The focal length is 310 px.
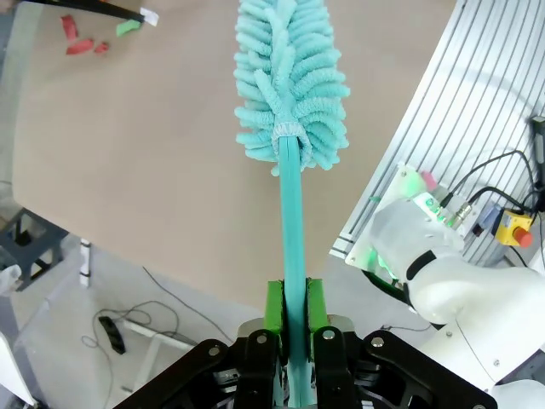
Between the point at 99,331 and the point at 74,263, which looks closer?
the point at 74,263

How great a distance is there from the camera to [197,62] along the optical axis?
1.220 feet

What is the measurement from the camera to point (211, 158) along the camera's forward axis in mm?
428

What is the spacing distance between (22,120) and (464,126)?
830mm

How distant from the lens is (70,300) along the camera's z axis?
1734 millimetres

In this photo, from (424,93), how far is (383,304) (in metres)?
1.306

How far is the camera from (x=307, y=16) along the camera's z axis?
156mm

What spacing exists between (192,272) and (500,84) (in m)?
0.707

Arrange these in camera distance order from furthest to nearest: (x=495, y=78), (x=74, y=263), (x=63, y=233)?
(x=74, y=263) > (x=63, y=233) > (x=495, y=78)

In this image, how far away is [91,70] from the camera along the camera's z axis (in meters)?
0.369

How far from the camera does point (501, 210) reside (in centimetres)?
57.3

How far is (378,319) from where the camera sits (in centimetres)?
159.0

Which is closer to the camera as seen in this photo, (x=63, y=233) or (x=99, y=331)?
(x=63, y=233)

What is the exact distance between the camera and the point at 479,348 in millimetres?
258

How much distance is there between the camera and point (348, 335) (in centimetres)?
10.7

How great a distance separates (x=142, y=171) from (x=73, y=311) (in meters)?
1.978

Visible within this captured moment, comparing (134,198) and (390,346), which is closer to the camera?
(390,346)

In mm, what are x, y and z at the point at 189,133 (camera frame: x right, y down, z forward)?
(-121, -107, 413)

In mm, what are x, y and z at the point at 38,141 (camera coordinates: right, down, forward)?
(-410, -118, 413)

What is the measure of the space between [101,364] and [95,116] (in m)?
2.462

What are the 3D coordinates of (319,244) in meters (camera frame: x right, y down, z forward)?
(0.069, 0.054, 0.484)

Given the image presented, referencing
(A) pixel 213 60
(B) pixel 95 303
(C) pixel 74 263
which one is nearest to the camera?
(A) pixel 213 60

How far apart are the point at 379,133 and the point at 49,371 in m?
3.622
